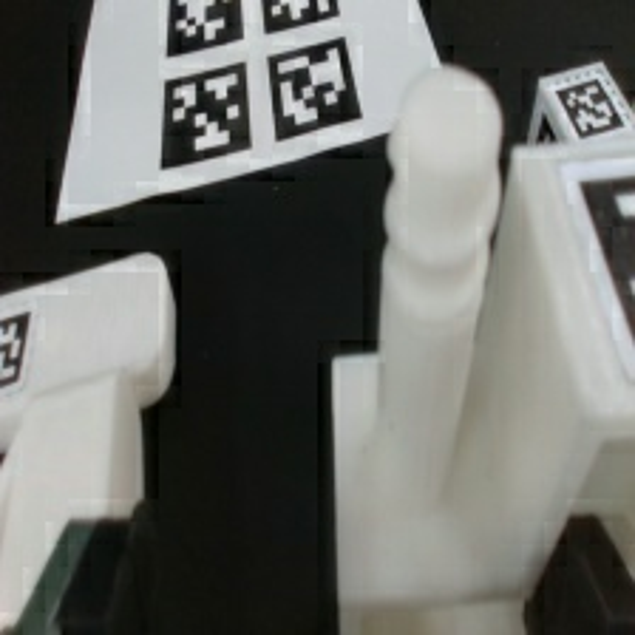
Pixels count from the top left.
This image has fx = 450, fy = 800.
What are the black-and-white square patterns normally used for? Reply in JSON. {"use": "helping cameras identify and locate objects"}
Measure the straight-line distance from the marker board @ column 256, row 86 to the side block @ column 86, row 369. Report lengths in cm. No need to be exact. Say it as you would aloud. Fourteen centimetres
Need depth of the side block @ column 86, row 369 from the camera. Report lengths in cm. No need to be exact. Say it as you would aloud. Sixteen centimetres
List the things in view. Marker sheet, white parts with markers, upright white peg, dark gripper tips
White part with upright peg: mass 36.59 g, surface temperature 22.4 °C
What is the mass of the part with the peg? 36.59 g
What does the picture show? White parts, one with an upright rounded peg, sit on a black surface near a sheet of black-and-white square markers.
